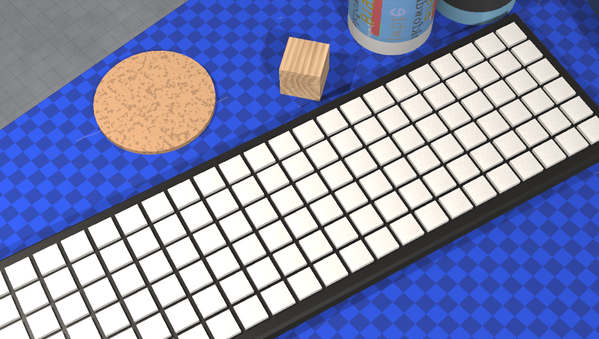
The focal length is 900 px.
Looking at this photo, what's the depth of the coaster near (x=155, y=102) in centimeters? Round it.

65

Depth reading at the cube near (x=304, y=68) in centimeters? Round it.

63

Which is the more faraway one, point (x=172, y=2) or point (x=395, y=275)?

point (x=172, y=2)

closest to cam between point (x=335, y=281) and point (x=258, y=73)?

point (x=335, y=281)

